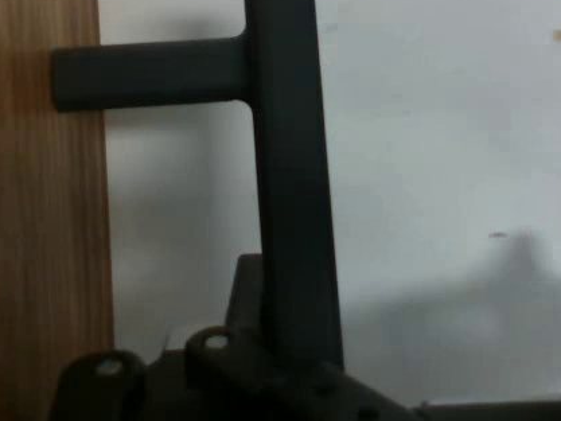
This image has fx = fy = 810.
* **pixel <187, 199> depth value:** 21.9 cm
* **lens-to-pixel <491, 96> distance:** 22.4 cm
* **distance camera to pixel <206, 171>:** 21.9 cm
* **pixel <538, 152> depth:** 22.3 cm
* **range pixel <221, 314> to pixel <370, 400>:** 10.8 cm
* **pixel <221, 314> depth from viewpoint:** 21.6 cm
